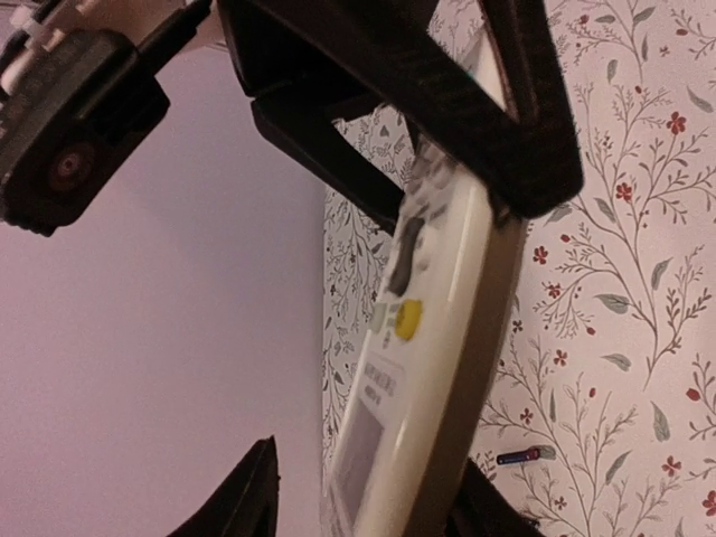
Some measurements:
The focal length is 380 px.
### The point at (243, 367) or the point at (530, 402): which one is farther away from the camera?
the point at (243, 367)

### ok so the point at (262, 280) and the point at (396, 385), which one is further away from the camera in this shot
the point at (262, 280)

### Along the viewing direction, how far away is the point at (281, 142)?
approximately 12.1cm

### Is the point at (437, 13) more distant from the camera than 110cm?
no

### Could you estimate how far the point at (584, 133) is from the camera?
approximately 28.5cm

